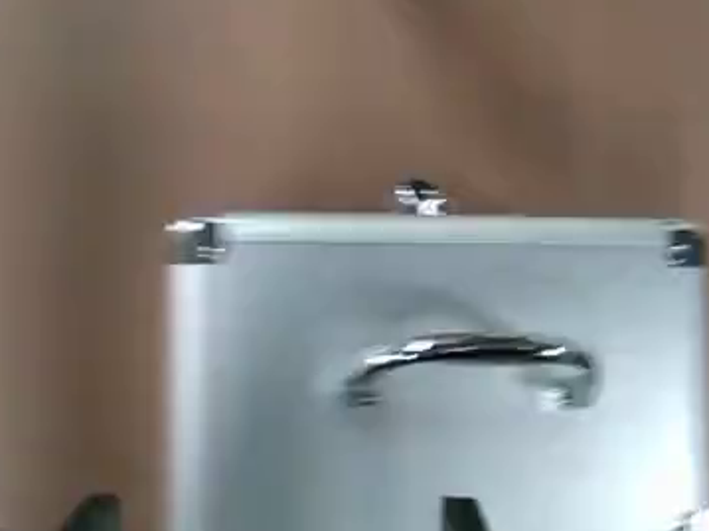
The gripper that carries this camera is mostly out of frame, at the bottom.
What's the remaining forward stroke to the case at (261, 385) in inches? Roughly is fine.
7 inches
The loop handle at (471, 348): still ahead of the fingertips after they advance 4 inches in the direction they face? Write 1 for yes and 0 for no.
1
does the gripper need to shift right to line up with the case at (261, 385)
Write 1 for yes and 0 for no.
0
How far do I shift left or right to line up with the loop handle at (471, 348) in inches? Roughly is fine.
right: 3 inches
